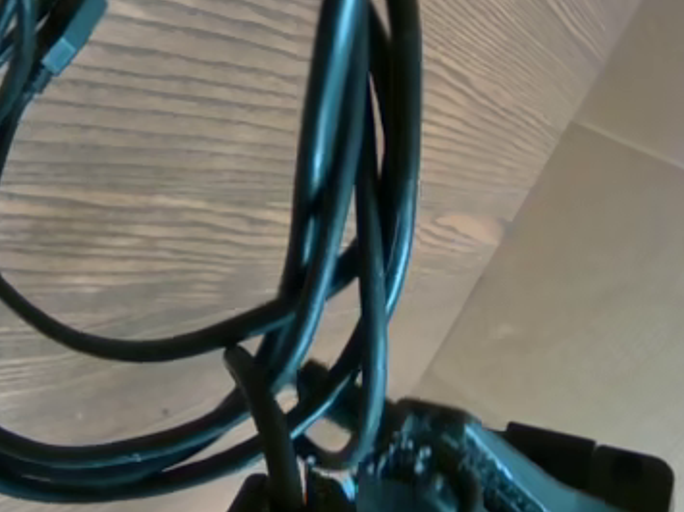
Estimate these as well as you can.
The spot at (141,212) and the cardboard wall @ (683,268) sit about 662 mm from each other.
Measured from the camera, the closer of the cardboard wall @ (683,268) and the spot at (453,143) is the spot at (453,143).
A straight line from the spot at (420,384) to the spot at (465,474) would be 823 mm long.
From the viewpoint of this photo, the spot at (280,62) is 328 mm away.
From the viewpoint of this photo, the spot at (141,212) is 305 mm away.
